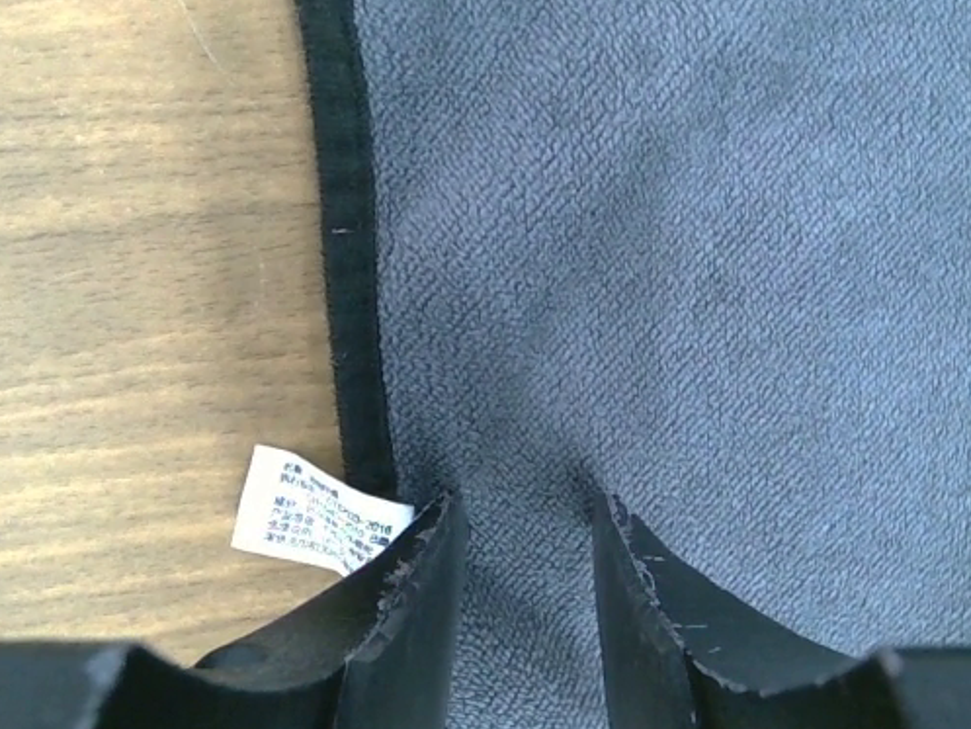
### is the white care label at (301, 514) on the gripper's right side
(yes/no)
no

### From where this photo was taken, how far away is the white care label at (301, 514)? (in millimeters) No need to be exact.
about 149 millimeters

